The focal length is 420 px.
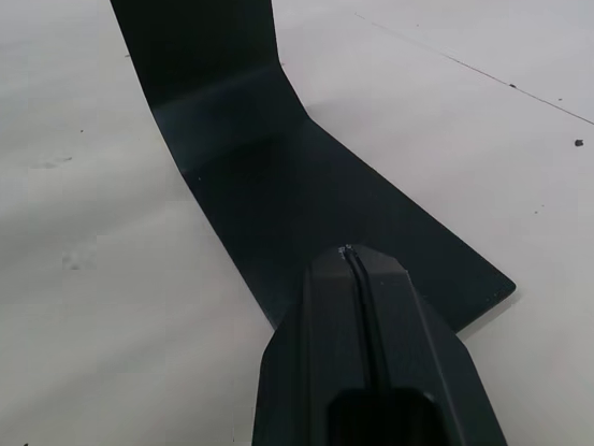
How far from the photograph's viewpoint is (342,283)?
0.238 ft

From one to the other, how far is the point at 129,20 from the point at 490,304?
0.432 feet

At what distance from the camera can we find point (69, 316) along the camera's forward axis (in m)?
0.114

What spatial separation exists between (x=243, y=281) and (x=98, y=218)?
0.058 meters

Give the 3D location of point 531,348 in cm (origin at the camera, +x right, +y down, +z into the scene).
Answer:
(5.6, 3.0, 9.8)

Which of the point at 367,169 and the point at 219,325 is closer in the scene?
the point at 219,325

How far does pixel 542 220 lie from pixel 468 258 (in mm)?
30

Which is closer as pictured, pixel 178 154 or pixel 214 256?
pixel 214 256

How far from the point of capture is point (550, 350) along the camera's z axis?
9.8cm

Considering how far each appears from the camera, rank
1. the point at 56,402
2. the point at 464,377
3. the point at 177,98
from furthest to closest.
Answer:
the point at 177,98
the point at 56,402
the point at 464,377

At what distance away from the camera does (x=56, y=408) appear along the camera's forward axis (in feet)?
0.319

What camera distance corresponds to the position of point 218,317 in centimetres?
11.1

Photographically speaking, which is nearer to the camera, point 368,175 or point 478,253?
point 478,253

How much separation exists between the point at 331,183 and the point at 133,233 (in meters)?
0.066

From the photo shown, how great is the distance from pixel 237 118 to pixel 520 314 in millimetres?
112

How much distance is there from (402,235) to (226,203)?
0.056 metres

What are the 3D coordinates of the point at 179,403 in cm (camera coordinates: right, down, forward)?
(-2.7, 4.1, 9.6)

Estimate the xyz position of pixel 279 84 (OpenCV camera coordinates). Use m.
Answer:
(-0.007, -0.054, 0.162)

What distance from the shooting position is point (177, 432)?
0.301ft

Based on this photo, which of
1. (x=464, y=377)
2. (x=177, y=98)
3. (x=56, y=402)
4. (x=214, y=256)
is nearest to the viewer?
(x=464, y=377)

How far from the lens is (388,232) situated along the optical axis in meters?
0.123

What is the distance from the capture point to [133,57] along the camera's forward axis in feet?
0.442

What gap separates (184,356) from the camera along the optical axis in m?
0.104
